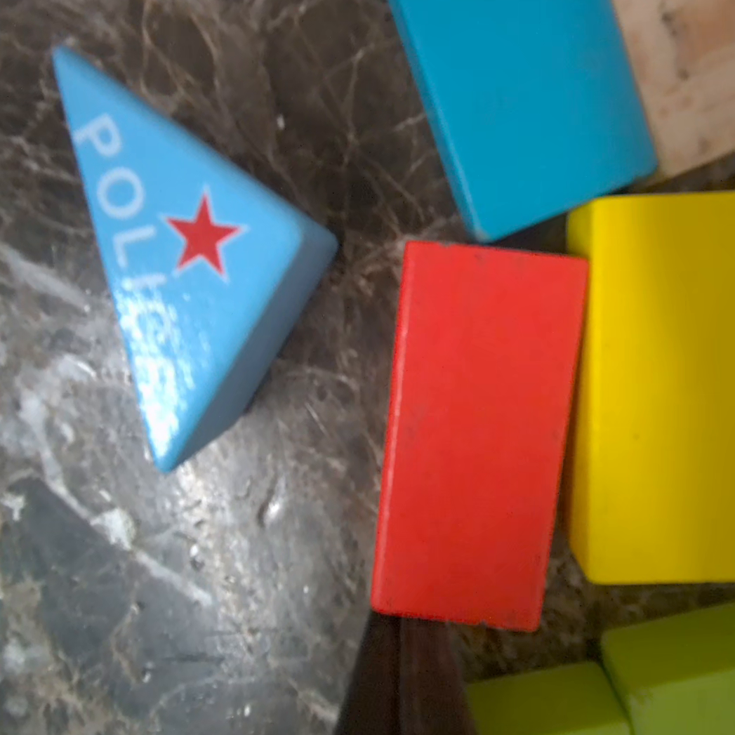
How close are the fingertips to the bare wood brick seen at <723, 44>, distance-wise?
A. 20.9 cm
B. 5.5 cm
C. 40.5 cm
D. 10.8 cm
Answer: D
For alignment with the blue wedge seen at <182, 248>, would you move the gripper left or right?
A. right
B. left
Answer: B
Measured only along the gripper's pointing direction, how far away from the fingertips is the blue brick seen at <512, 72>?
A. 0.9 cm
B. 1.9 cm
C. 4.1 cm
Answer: B
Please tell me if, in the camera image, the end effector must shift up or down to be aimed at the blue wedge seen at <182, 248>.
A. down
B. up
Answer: B
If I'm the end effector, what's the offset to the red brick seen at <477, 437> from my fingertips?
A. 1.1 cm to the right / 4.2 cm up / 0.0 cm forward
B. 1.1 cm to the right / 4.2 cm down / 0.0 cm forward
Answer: A
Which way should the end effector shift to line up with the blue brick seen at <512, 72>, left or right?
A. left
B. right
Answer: B
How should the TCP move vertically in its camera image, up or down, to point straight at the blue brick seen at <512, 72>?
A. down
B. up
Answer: B
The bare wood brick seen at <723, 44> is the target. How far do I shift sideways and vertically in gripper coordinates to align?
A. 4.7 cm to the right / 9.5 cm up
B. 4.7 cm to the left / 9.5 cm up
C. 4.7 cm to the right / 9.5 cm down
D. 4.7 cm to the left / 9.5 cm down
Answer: A
